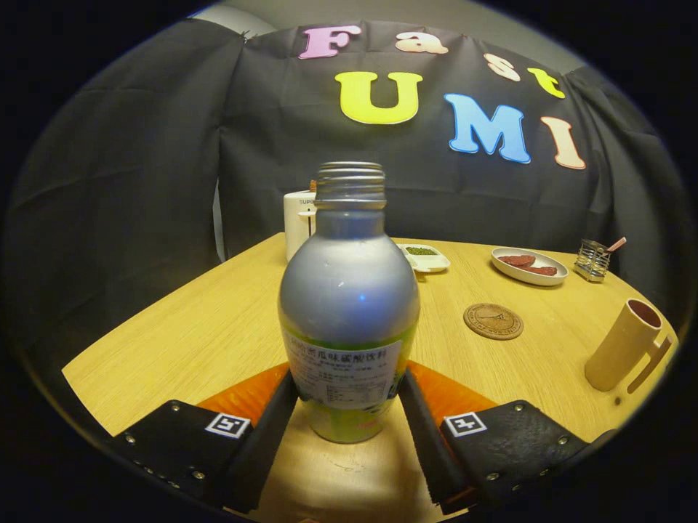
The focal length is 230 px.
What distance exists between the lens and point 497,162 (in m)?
0.634

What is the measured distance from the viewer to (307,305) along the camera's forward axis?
82 millimetres

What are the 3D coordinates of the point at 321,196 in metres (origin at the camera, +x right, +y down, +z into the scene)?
(-0.011, -0.029, 0.087)

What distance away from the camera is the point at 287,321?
0.088 metres

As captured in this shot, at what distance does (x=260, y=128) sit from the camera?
0.702 metres

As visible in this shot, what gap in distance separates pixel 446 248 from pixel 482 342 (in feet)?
1.433

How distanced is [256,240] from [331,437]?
865mm

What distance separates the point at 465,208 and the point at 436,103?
0.462 meters

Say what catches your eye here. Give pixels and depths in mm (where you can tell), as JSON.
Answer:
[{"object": "cup", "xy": [626, 345]}, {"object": "round coaster", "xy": [493, 321], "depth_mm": 274}, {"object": "wooden counter", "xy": [204, 327], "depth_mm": 247}, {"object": "open bottle", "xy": [348, 305], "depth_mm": 79}]

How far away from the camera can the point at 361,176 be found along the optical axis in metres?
0.083

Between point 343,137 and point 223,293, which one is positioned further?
point 343,137

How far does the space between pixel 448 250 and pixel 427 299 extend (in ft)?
1.055

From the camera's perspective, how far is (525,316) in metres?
0.280

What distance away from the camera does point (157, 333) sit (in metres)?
0.214

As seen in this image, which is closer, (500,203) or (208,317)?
(208,317)

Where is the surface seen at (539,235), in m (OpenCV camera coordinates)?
(0.751, -0.121, 0.685)

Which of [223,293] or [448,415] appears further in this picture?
[223,293]

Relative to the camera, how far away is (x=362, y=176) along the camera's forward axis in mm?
83
